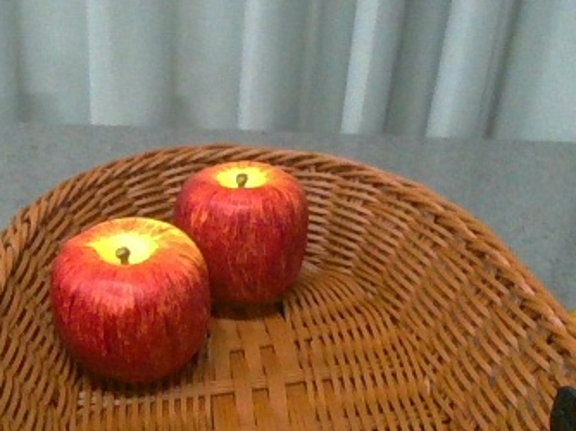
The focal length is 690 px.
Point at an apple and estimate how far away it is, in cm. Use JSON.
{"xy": [130, 278], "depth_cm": 28.0}
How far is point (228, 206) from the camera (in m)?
0.327
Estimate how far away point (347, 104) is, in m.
0.647
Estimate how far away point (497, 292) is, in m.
0.306
